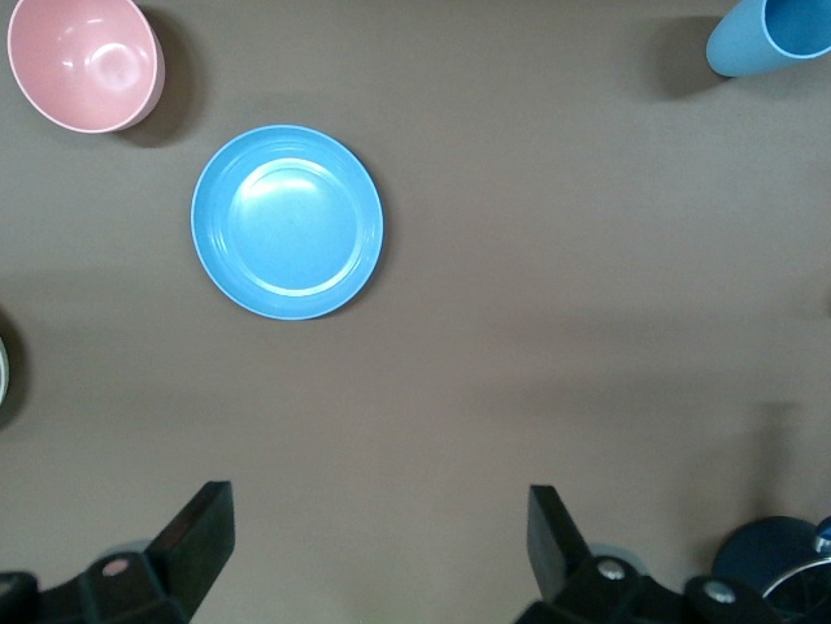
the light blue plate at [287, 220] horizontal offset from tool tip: left 12 cm
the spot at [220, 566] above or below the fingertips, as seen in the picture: below
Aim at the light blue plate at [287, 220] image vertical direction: up
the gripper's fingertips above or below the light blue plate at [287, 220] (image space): below
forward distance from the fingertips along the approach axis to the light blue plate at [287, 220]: 39 cm
